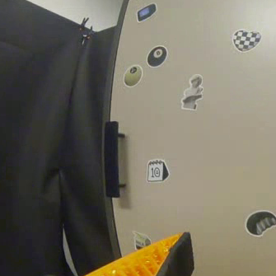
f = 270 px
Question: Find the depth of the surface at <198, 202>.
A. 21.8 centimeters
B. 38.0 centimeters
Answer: B. 38.0 centimeters

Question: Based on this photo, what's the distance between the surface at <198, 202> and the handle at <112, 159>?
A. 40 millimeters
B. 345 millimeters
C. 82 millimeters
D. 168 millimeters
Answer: D. 168 millimeters

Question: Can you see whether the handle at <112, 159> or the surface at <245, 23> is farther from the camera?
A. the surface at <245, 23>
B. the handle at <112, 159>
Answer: B. the handle at <112, 159>

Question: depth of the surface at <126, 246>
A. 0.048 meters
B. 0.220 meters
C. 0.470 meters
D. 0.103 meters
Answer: C. 0.470 meters

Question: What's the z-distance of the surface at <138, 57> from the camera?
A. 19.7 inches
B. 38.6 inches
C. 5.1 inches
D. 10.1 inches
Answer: A. 19.7 inches

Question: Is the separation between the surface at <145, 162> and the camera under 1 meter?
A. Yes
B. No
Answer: A. Yes

